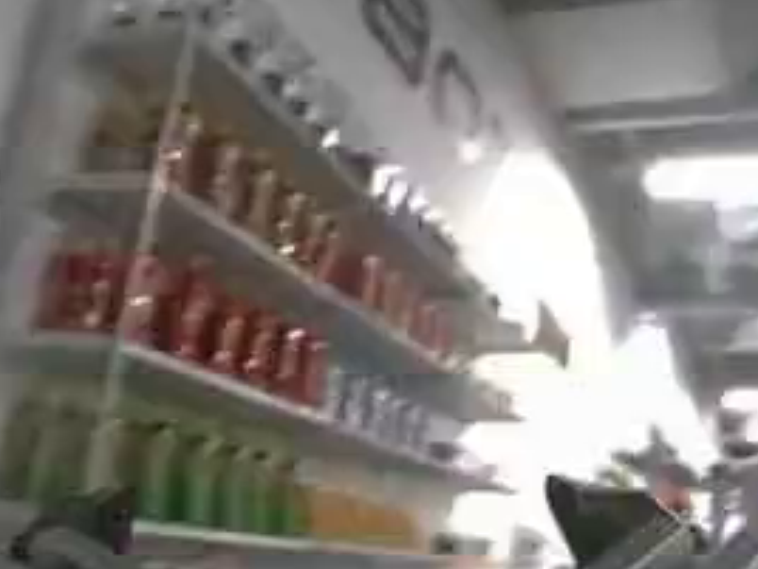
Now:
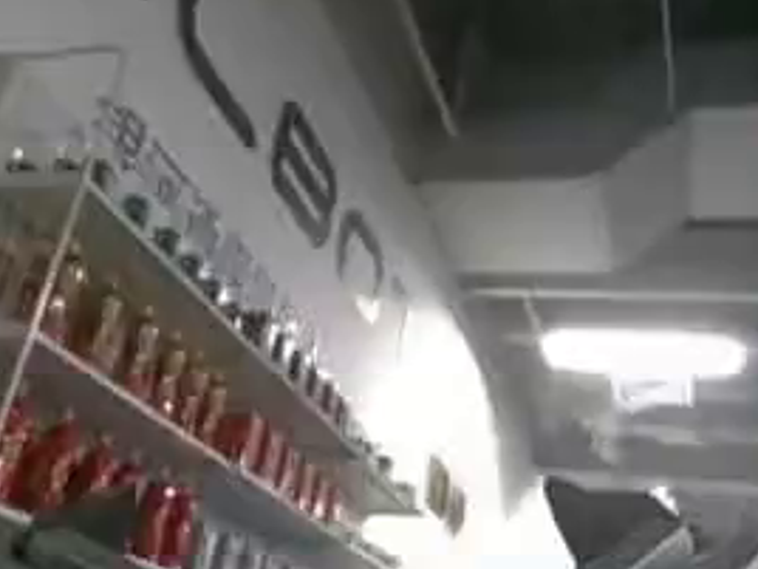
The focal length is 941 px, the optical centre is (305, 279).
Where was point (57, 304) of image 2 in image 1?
[176, 154]
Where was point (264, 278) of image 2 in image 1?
[360, 124]
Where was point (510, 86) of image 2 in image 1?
out of view
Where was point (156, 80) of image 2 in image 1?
out of view
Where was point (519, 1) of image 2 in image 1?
out of view
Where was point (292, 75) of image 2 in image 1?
out of view
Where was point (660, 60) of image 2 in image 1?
out of view
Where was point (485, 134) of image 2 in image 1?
out of view
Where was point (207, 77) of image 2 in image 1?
out of view
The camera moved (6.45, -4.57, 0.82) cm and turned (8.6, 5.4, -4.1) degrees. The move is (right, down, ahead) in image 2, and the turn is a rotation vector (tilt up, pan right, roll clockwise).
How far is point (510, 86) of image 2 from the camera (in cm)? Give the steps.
In image 1: out of view, so can't triangulate
Depth ≈ 527.9 cm
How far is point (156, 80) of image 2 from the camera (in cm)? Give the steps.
In image 1: out of view, so can't triangulate
Depth ≈ 292.6 cm
